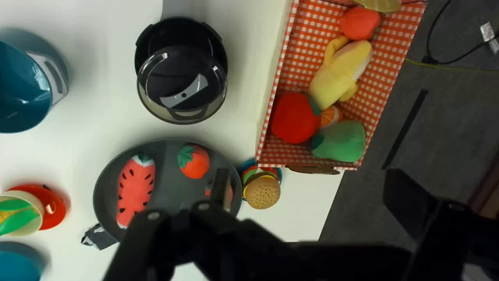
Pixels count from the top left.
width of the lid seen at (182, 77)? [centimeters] 10.9cm
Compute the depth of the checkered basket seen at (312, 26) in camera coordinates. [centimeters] 43.9cm
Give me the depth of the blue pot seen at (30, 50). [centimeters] 32.5cm
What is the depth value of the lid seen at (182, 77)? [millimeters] 351mm
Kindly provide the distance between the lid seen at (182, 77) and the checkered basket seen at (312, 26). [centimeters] 22.2cm
